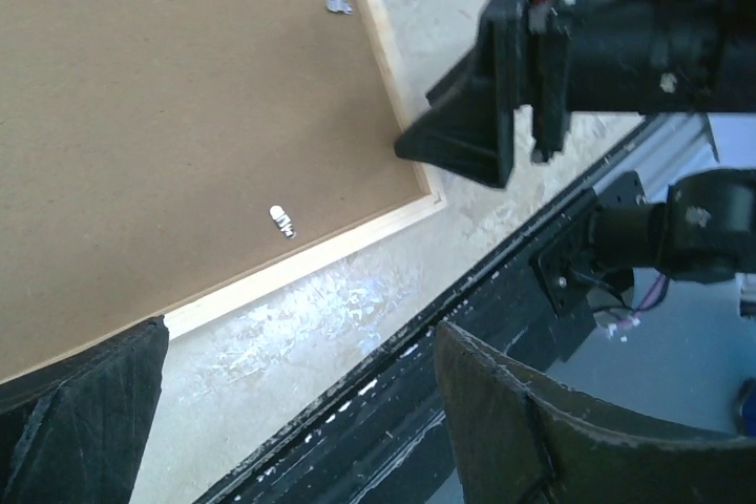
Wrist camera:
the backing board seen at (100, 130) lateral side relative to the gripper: left
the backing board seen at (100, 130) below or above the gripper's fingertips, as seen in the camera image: above
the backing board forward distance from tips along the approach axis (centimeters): 13.8
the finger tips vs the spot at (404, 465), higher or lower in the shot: higher
